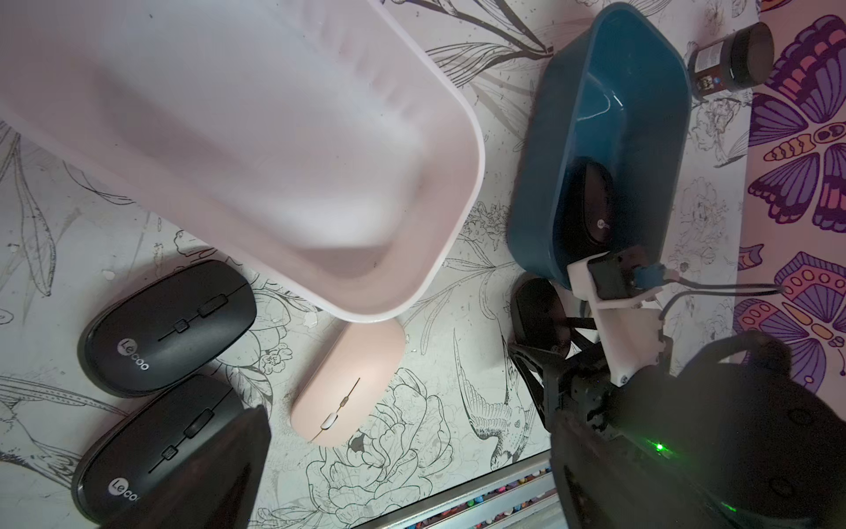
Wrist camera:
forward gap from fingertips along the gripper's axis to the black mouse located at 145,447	5.3 cm
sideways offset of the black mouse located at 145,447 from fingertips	Left: 16.4 cm
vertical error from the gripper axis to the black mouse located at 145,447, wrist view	Down: 9.3 cm
